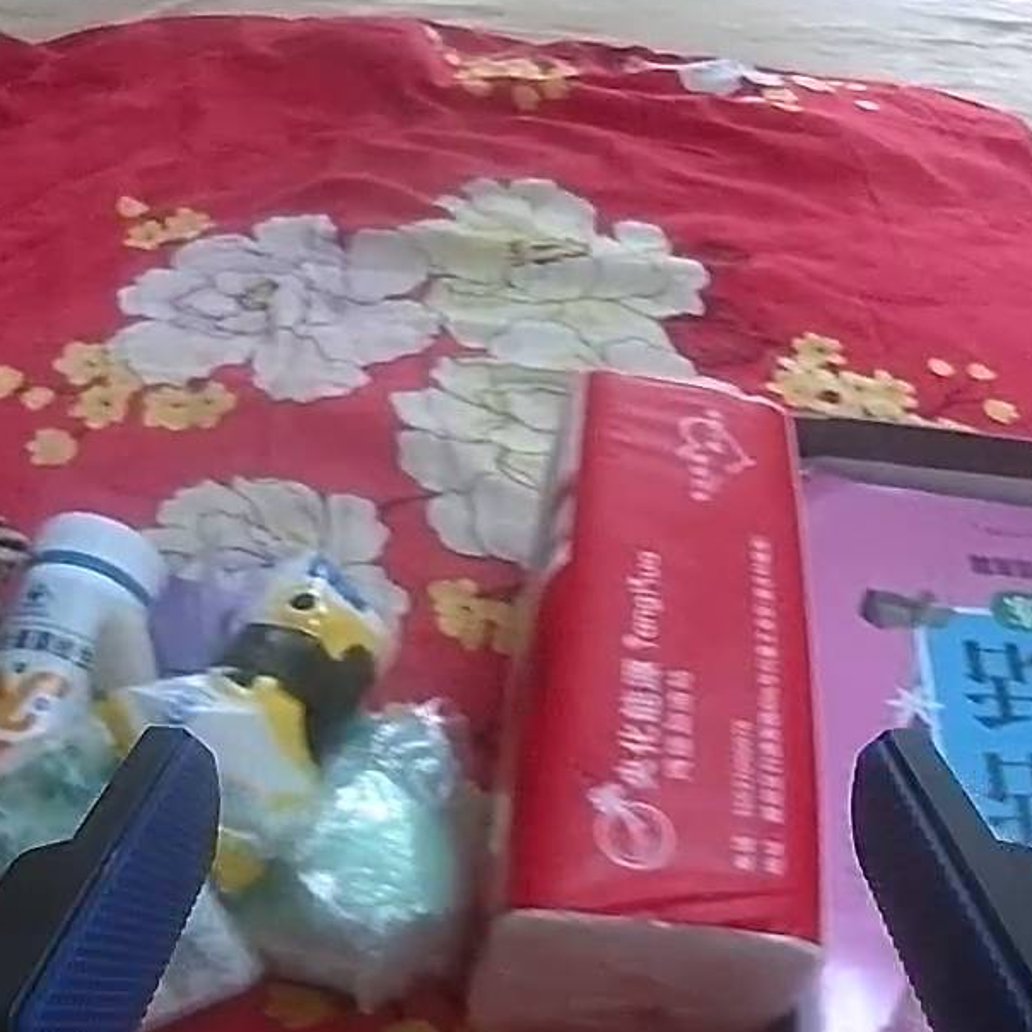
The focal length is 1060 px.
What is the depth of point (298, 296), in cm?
50.0
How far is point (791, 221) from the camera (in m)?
0.589
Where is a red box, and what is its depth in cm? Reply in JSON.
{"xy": [655, 848], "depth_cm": 21.2}
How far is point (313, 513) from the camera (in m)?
0.381
